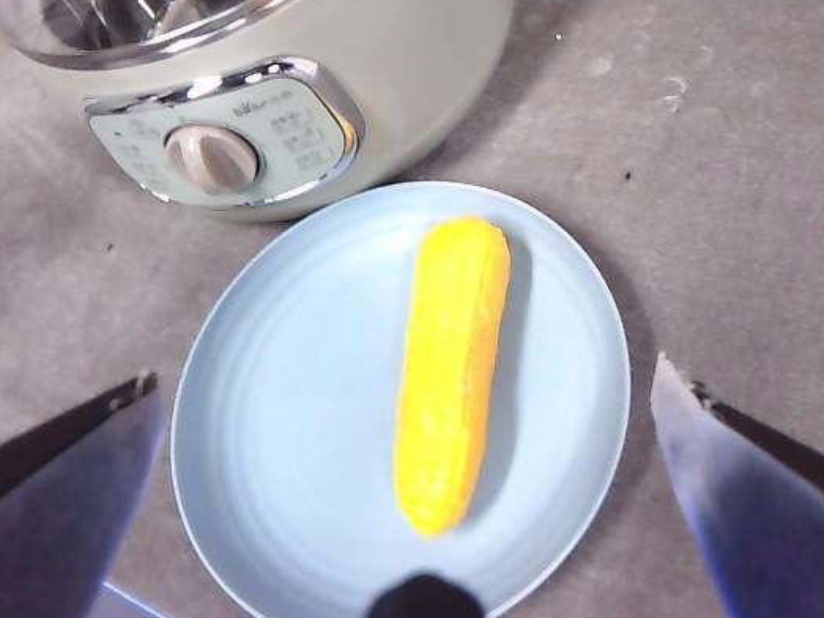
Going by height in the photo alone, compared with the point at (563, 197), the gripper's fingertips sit lower.
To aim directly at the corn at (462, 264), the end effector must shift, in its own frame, down.
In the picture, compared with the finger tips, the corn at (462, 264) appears higher.
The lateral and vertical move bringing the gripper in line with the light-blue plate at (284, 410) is 60 mm to the left and 114 mm down.
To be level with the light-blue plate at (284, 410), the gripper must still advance 166 mm.
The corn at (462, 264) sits 166 mm from the gripper's fingertips.
